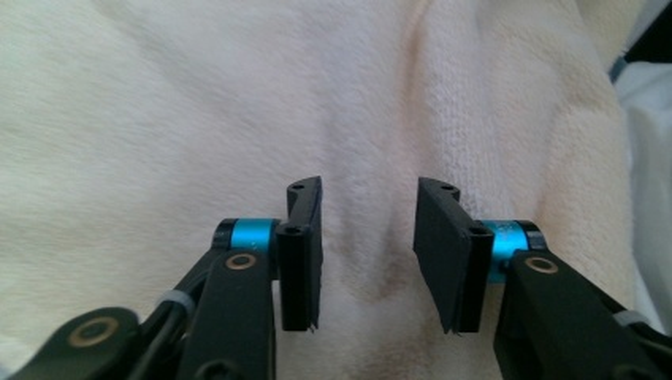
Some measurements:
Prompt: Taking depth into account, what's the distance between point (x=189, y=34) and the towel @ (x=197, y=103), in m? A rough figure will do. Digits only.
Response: 0.04

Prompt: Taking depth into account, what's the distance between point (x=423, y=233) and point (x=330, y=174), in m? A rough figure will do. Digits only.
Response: 0.06

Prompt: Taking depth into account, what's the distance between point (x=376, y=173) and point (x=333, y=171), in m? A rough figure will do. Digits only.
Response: 0.02

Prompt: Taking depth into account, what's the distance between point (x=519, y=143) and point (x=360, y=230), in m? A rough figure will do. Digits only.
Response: 0.09

